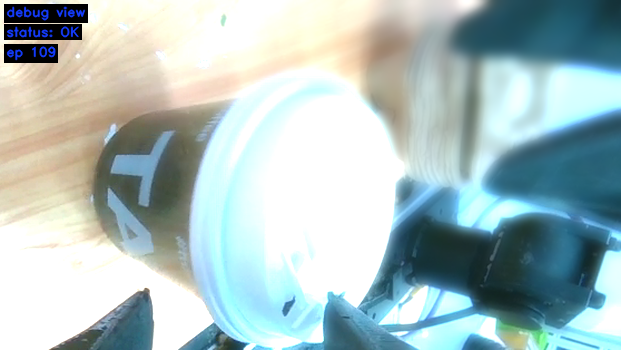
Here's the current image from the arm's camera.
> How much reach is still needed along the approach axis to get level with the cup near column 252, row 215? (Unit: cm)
0.7 cm
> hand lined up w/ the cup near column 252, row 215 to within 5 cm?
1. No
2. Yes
2. Yes
